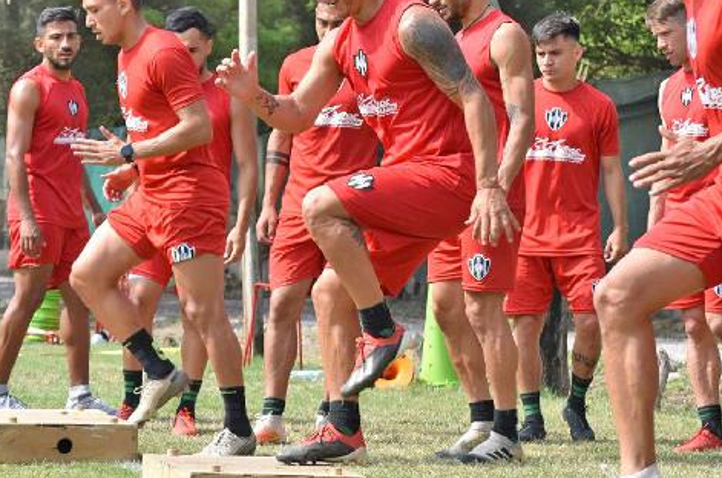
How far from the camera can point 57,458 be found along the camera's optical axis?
8466mm

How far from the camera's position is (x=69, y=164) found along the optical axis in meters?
11.0

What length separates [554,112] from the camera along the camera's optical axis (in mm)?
10610

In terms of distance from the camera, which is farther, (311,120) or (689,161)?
(311,120)

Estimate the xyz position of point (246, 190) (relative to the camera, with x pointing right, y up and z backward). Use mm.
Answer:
(-672, 282, -10405)

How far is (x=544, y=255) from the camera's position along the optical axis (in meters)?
10.6

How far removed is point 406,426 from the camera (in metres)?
10.7

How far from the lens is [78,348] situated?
10688mm

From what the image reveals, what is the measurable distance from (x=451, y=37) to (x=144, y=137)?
6.90 feet

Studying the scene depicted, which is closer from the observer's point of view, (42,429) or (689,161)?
(689,161)

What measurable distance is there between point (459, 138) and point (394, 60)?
439 mm

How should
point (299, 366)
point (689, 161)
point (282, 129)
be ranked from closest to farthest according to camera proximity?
point (689, 161)
point (282, 129)
point (299, 366)

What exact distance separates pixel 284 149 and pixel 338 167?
75cm

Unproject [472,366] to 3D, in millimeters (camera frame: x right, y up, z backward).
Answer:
(579, -663, -9253)

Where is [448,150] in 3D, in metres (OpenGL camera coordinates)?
(0.38, 0.38, -7.70)

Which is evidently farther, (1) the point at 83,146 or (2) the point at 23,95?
(2) the point at 23,95

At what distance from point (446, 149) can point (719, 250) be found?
1872 mm

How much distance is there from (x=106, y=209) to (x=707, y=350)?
50.1ft

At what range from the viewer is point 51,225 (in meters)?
10.9

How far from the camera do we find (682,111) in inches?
387

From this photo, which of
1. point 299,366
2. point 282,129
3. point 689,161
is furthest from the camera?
point 299,366

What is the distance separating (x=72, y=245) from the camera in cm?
1105

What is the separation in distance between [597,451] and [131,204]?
2805 mm
